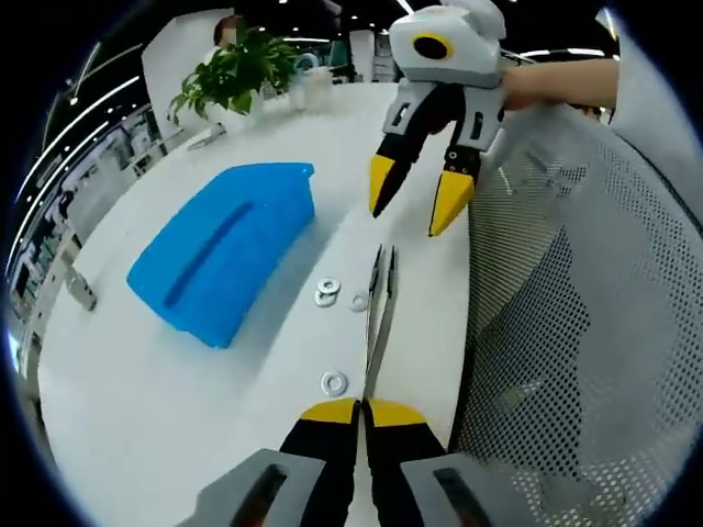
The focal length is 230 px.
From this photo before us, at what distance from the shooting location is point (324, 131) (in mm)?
401

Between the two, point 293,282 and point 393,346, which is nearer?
point 393,346

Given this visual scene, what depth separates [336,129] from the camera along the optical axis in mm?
404

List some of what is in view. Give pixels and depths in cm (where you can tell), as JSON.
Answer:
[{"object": "potted plant", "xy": [236, 71]}, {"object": "white counter", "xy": [166, 407]}, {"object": "blue container", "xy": [192, 321], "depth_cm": 10.7}, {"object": "tweezers", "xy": [385, 316], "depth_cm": 15.5}]

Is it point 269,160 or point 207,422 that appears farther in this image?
point 269,160

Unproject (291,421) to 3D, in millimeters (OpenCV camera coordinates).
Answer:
(-44, 81, 117)

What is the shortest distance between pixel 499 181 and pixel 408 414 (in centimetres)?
26.7

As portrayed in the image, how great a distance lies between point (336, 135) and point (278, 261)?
328 mm

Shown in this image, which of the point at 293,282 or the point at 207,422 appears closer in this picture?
the point at 207,422

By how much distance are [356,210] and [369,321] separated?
0.407ft

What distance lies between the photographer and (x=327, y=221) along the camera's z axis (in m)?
0.22

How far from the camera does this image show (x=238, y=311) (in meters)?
0.15

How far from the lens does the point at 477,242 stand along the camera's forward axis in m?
0.23

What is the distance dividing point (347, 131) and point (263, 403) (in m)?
0.47

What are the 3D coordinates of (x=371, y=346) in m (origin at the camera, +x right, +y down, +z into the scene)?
(0.004, 0.039, 0.143)

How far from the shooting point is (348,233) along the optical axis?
205mm

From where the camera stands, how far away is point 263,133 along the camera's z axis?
17.88 inches

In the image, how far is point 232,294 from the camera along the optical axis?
13.7 cm
